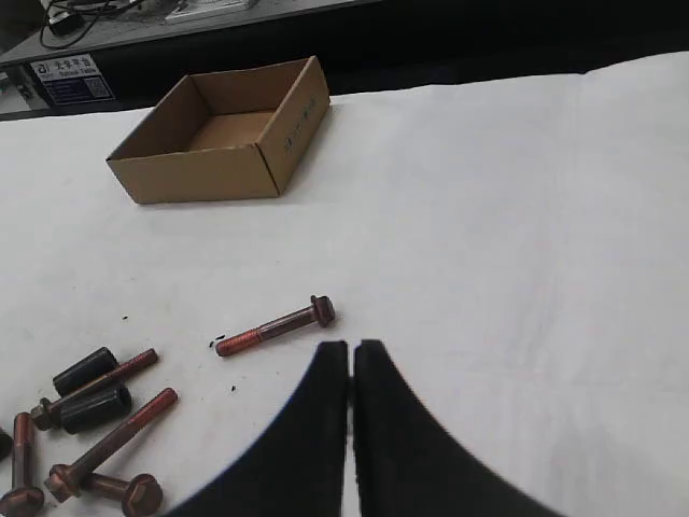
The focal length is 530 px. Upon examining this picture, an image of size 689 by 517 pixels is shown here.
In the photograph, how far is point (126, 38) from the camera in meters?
0.691

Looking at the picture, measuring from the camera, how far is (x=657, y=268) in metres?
0.288

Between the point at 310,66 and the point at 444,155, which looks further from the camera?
the point at 310,66

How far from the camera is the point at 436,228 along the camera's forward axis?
0.357m

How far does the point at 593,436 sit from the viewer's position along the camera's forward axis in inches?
9.10

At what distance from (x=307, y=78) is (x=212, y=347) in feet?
0.869

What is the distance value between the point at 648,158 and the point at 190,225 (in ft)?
1.132

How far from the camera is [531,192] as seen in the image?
36.0cm

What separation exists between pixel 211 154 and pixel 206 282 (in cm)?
10.5

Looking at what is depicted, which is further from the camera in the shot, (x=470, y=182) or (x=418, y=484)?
(x=470, y=182)

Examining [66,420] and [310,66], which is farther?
[310,66]

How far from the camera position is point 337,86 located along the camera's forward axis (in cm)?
58.7

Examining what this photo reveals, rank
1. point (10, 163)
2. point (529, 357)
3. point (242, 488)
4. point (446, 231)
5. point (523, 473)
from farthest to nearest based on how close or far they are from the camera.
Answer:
1. point (10, 163)
2. point (446, 231)
3. point (529, 357)
4. point (523, 473)
5. point (242, 488)

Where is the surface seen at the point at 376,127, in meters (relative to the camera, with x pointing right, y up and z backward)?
(0.022, 0.096, -0.477)

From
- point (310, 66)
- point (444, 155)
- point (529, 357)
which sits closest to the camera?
point (529, 357)

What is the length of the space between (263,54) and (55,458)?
0.495 m

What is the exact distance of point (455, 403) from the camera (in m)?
0.258

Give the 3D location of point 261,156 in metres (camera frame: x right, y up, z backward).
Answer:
(-0.070, 0.059, -0.405)

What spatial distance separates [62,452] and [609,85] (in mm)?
466

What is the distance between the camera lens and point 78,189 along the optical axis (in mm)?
537

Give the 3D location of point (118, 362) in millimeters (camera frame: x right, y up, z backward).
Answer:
(-149, -83, -340)

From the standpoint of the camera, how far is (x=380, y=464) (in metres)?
0.076

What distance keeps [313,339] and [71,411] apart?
0.142m
